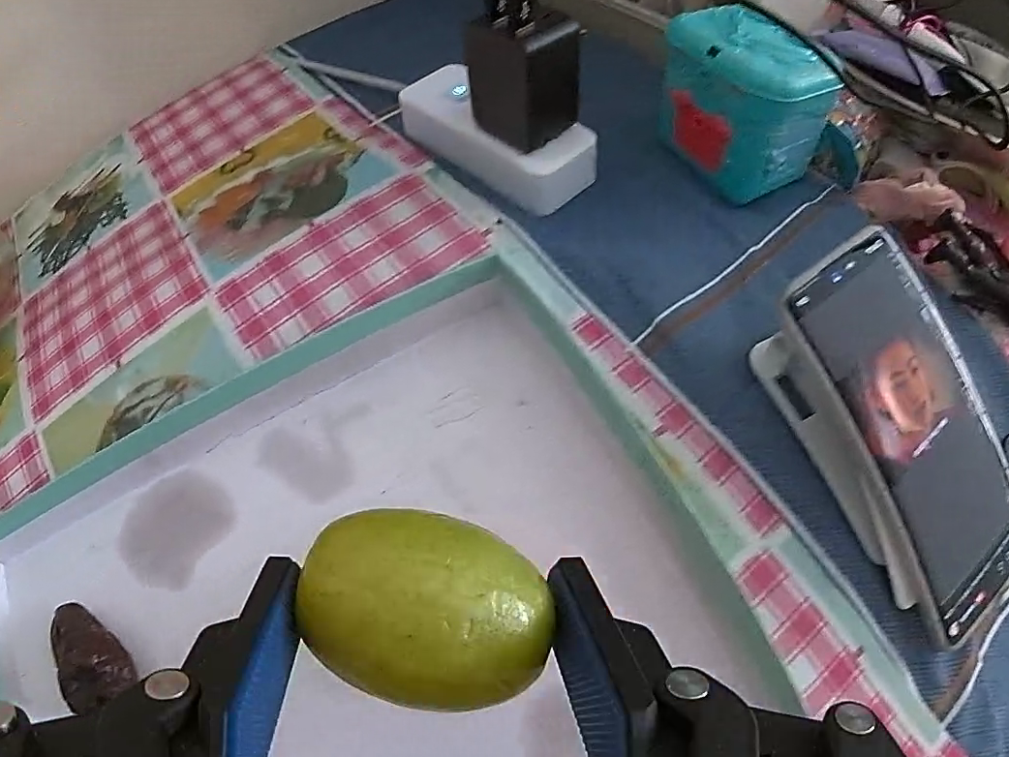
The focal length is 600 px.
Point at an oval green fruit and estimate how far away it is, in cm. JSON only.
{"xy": [419, 608], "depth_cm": 9.9}
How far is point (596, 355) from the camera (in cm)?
24.5
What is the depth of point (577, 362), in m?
0.22
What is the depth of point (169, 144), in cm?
38.0
